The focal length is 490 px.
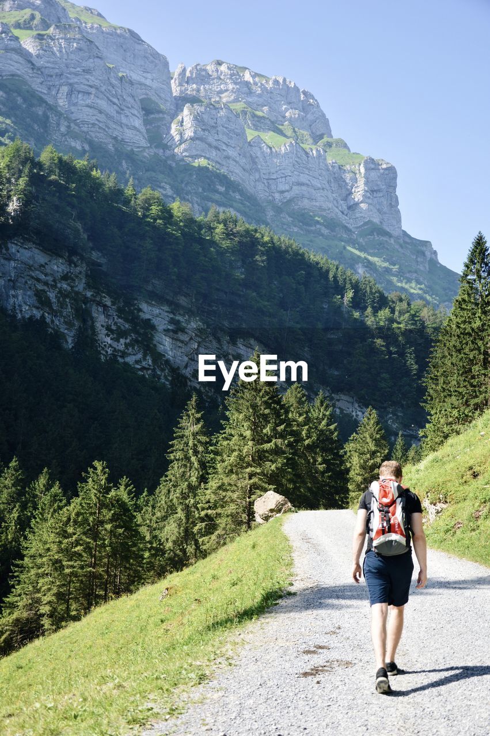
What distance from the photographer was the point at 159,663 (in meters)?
8.10

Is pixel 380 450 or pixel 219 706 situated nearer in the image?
pixel 219 706

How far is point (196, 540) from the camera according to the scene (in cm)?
4400

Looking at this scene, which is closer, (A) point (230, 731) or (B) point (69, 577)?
(A) point (230, 731)

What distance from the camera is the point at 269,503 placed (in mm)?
30438

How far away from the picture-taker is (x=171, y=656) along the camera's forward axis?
836 centimetres

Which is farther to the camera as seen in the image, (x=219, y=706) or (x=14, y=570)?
(x=14, y=570)

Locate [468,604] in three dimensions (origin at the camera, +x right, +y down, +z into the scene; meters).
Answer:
(4.44, 4.69, 9.82)

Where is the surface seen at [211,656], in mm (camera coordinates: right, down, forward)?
(-513, 4449, 7609)

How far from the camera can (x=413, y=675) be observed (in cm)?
624

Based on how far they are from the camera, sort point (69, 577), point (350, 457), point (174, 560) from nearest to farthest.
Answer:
point (69, 577) < point (174, 560) < point (350, 457)

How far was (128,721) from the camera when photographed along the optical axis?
547 cm

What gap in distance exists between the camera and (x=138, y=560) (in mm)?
39469

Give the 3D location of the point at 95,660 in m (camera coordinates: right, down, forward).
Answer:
(-4.65, 9.12, 15.38)

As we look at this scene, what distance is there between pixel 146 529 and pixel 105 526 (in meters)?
20.6

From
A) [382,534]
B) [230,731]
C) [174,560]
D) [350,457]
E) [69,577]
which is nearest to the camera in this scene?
[230,731]

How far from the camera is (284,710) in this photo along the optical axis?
18.0 feet

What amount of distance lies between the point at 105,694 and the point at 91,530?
33.9 meters

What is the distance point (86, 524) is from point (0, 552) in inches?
999

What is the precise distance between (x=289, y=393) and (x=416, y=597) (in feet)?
159

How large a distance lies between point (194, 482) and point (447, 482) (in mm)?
30416

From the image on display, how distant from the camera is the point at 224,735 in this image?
16.2 ft

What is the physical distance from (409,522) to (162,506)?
50.8 m
